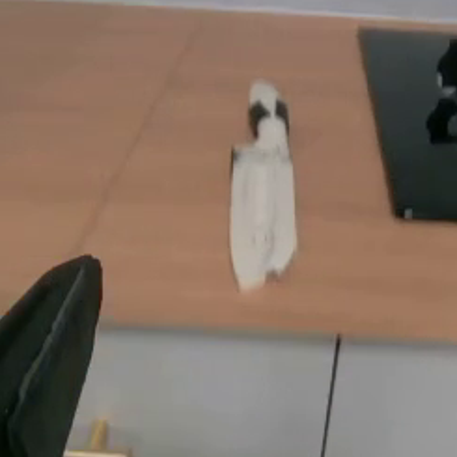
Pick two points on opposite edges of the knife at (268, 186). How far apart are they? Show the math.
Real span ≈ 3.9 cm
Edges: (232, 186), (293, 186)
Span in pixels = 293 − 232 = 61 px
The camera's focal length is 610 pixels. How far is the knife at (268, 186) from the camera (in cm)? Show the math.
Depth = focal length × real span ÷ span in pixels = 610 × 3.9 ÷ 61 = 39.0 cm
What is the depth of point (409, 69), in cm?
55.6
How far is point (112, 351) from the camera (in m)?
0.384
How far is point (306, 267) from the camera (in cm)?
34.0
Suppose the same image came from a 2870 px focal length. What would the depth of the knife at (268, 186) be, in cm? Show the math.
Depth = focal length × real span ÷ span in pixels = 2870 × 3.9 ÷ 61 = 183.5 cm
